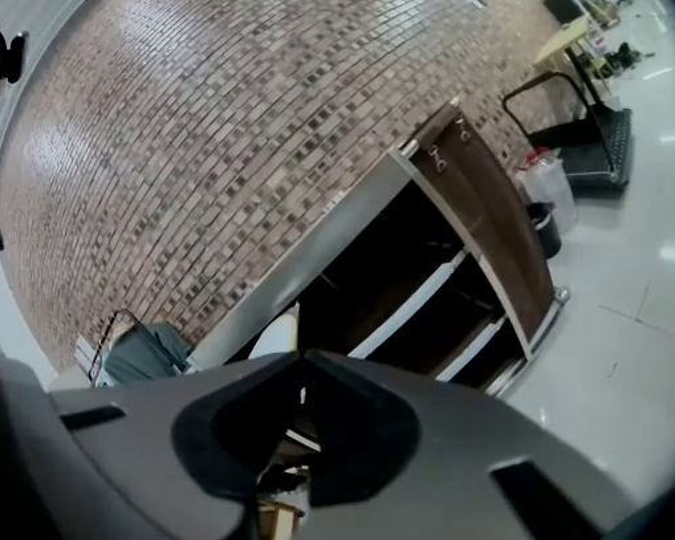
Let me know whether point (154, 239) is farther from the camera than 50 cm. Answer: yes
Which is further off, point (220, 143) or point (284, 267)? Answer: point (220, 143)
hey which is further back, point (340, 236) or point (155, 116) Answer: point (155, 116)
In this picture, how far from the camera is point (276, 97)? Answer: about 71.1 cm
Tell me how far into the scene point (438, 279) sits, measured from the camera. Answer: about 50.2 cm
